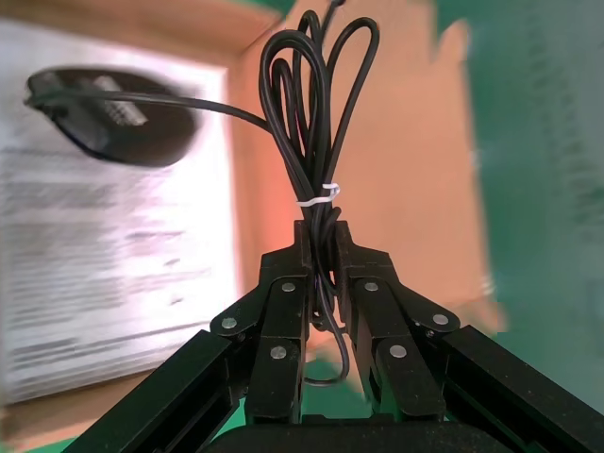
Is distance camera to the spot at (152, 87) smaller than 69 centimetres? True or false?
true
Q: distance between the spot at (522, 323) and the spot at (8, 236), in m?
About 0.504 metres apart.
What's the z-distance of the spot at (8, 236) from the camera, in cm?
I'd say 21.8 centimetres.
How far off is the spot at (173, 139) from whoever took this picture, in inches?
11.2 inches or so.
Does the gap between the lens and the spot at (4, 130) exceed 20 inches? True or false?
false
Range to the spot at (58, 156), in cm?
Close to 24.0 centimetres.
